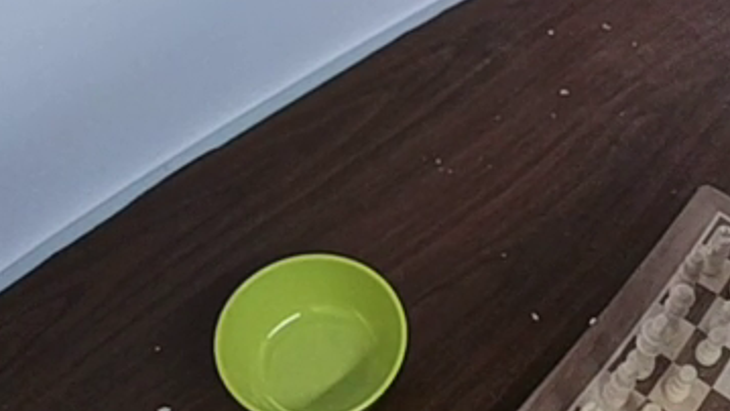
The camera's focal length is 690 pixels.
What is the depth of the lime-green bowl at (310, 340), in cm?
41.9
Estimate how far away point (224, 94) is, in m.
0.584
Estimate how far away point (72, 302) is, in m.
0.469
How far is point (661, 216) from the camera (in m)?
0.489
